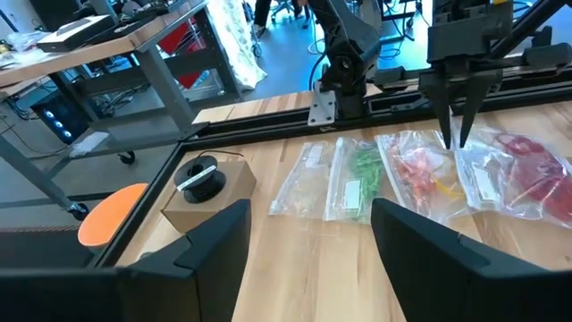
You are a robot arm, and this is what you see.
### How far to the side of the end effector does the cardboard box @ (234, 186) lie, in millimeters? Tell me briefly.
Taken left-right from the claw, the cardboard box @ (234, 186) is located 89 millimeters to the left.

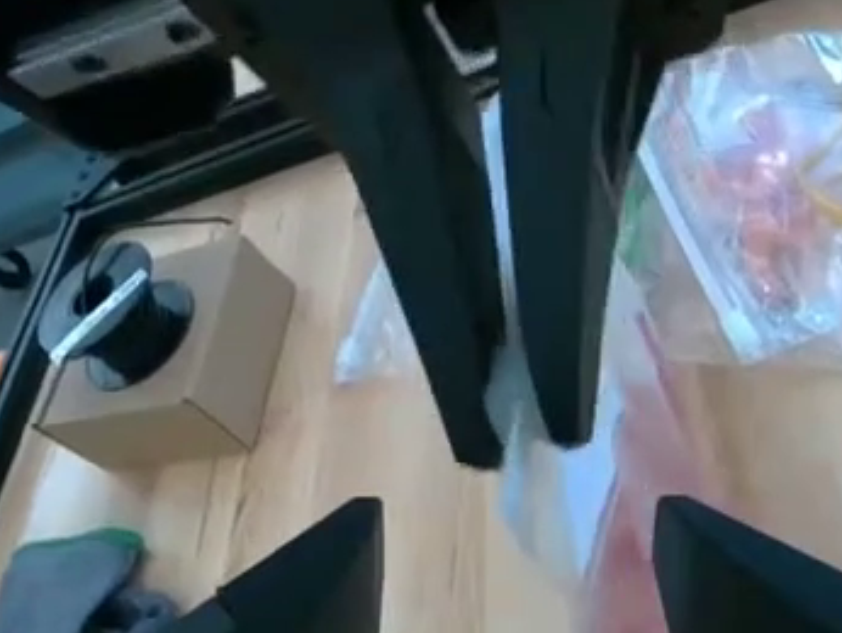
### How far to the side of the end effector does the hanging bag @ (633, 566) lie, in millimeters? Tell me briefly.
Taken left-right from the claw, the hanging bag @ (633, 566) is located 54 millimeters to the right.

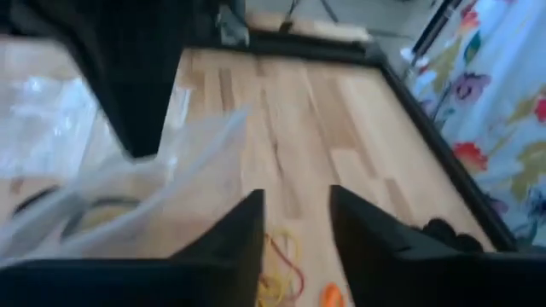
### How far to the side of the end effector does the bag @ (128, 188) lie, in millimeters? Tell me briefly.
Taken left-right from the claw, the bag @ (128, 188) is located 163 millimeters to the left.

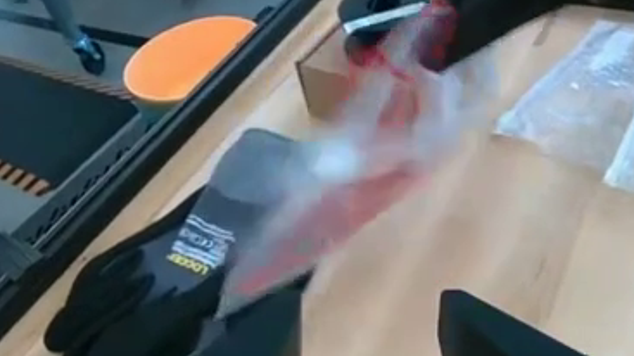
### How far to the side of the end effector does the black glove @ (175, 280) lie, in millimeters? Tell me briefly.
Taken left-right from the claw, the black glove @ (175, 280) is located 108 millimeters to the left.

